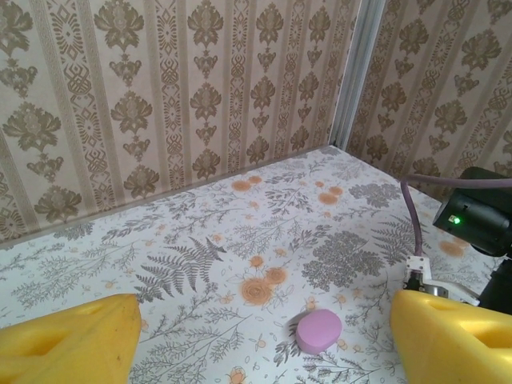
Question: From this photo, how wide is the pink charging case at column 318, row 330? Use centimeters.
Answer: approximately 4.2 cm

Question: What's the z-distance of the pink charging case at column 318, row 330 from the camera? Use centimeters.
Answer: approximately 37.1 cm

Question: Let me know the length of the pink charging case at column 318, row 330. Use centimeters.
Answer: approximately 6.1 cm

